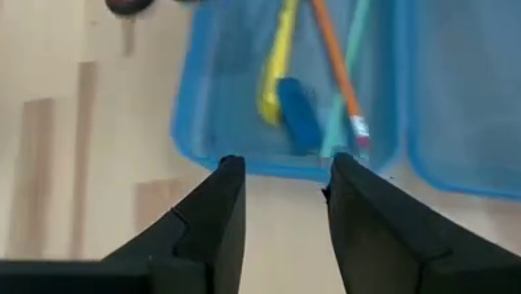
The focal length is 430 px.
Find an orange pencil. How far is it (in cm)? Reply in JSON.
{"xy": [319, 5], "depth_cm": 32.4}
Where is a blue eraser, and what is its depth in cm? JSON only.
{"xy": [302, 125], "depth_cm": 28.7}
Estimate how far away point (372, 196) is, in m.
0.080
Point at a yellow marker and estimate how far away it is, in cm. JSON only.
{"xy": [275, 66], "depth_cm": 30.2}
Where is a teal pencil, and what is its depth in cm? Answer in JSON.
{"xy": [335, 134], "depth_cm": 28.7}
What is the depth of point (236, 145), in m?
0.293
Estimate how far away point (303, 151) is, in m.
0.284
